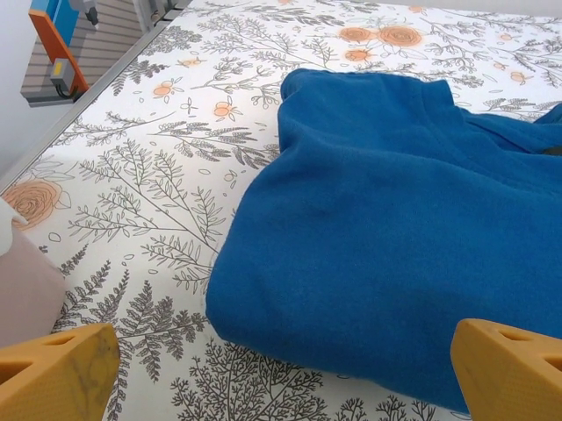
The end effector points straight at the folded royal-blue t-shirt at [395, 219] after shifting 42mm to the right and 12mm up.
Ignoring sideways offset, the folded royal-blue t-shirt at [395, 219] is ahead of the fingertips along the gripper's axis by 48mm.
